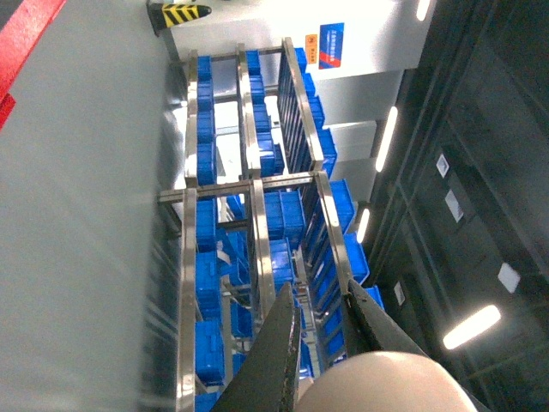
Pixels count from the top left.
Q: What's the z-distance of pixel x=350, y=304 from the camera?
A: The z-distance from the camera to pixel x=350, y=304 is 9.1 cm.
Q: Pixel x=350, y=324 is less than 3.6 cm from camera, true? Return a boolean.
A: false
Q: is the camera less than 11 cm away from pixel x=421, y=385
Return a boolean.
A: true
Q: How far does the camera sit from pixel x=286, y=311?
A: Pixel x=286, y=311 has a depth from the camera of 14.2 cm.
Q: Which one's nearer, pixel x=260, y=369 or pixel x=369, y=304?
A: For pixel x=260, y=369 versus pixel x=369, y=304, closer to the camera is pixel x=260, y=369.
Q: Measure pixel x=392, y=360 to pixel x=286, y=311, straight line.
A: From pixel x=392, y=360 to pixel x=286, y=311 it is 7.9 cm.
